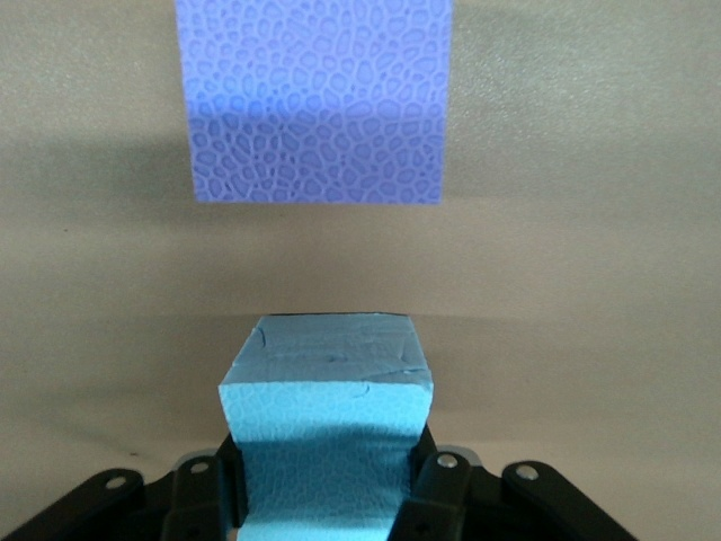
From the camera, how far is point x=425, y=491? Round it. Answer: 0.11 meters
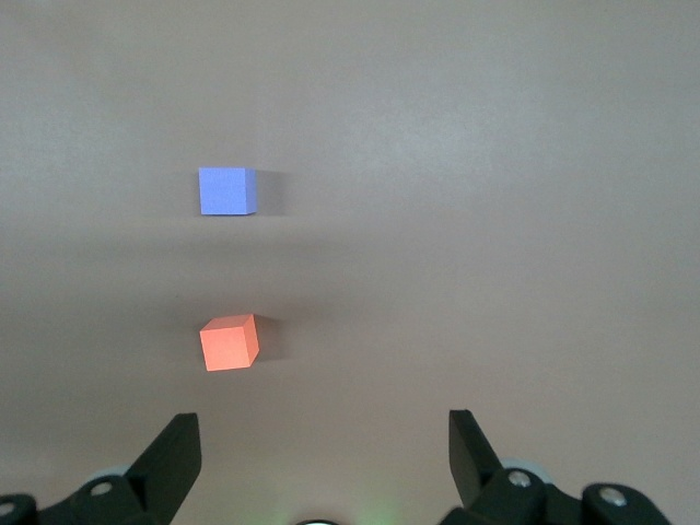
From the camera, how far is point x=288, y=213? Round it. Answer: 0.61 meters
